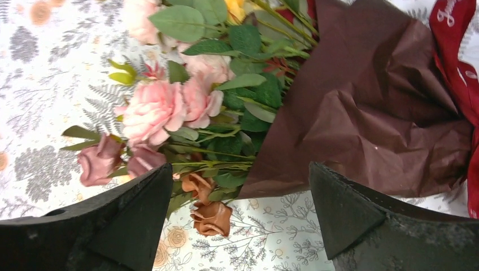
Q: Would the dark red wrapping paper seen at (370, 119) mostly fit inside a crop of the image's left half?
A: No.
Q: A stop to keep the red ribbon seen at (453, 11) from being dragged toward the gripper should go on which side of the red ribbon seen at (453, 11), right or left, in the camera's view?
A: Left.
